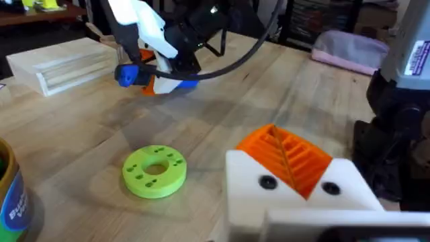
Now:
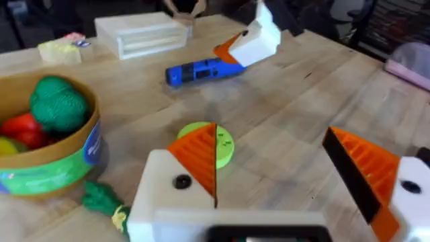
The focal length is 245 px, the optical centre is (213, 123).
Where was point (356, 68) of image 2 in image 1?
[288, 62]
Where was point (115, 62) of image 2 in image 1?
[40, 101]
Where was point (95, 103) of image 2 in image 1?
[9, 155]
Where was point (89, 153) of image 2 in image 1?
[13, 217]
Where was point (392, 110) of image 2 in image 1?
[325, 94]
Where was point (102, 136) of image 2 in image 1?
[31, 190]
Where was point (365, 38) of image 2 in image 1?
[291, 34]
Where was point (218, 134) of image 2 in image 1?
[167, 155]
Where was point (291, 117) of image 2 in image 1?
[238, 121]
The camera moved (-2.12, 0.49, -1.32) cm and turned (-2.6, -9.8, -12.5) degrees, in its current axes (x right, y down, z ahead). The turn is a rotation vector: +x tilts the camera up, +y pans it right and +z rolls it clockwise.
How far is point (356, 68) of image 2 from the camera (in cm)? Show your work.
Match in image 1: (288, 62)
Lens distortion: small
With the camera's turn undone = (288, 62) rotated by (2.6, 9.8, 12.5) degrees = (352, 69)
Disparity in x = 352 - 356 = -4 px, too small to triangulate
Estimated depth ≈ 75.8 cm
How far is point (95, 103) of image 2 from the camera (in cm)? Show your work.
Match in image 1: (9, 155)
Lens distortion: small
With the camera's turn undone = (9, 155) rotated by (2.6, 9.8, 12.5) degrees = (71, 105)
Disparity in x = 71 - 95 = -24 px
Pixels from centre = 71 - 213 = -142 px
Depth = (focal length · move right - pixels from centre · move ahead) / disparity = (245 · (-2.12) - (-142) · (-1.32)) / (-24) = (-519.4 - 187.44) / (-24) = -706.84 / (-24) = 29.5 cm
